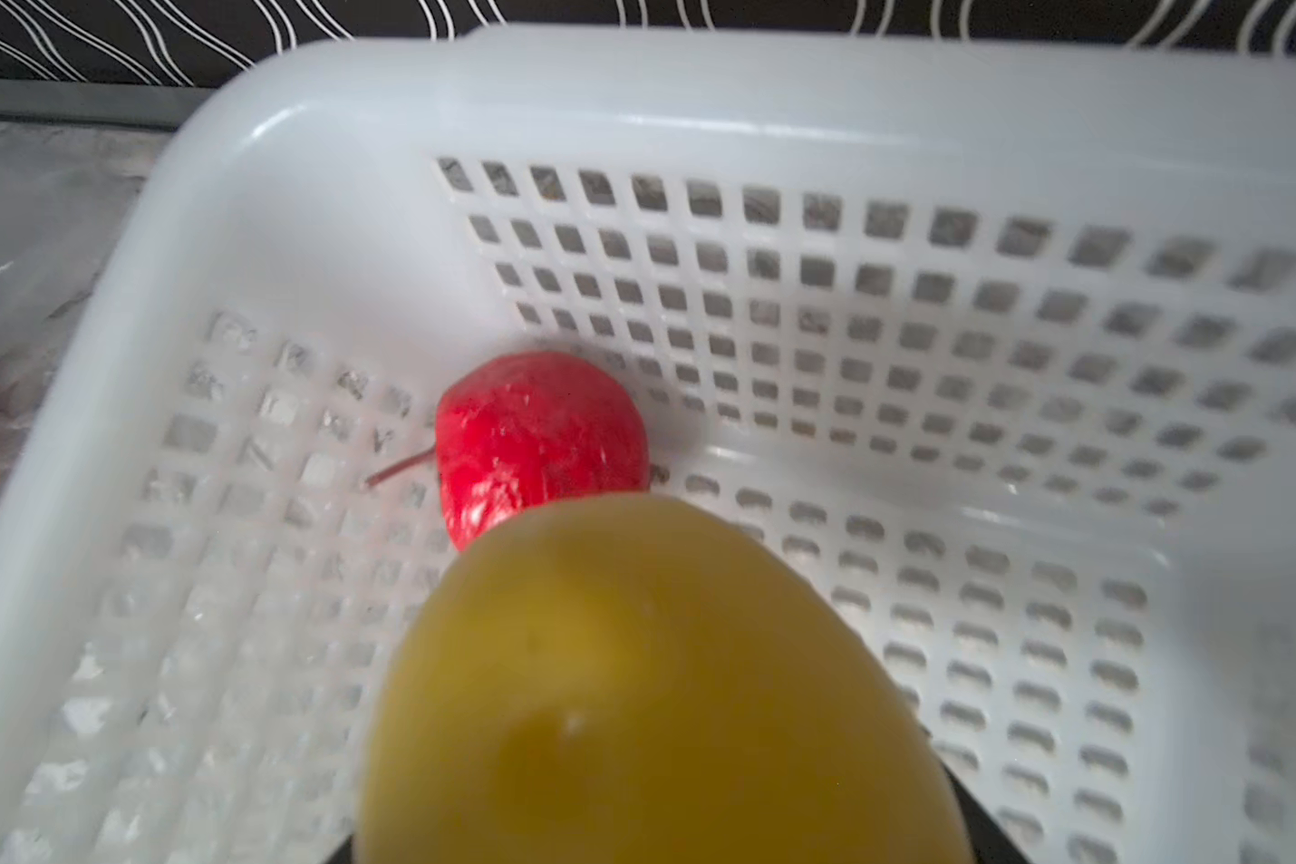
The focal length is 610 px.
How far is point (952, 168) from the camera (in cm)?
8.8
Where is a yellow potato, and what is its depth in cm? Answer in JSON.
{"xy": [658, 754], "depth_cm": 6.0}
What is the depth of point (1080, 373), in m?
0.115
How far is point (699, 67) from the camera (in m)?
0.095
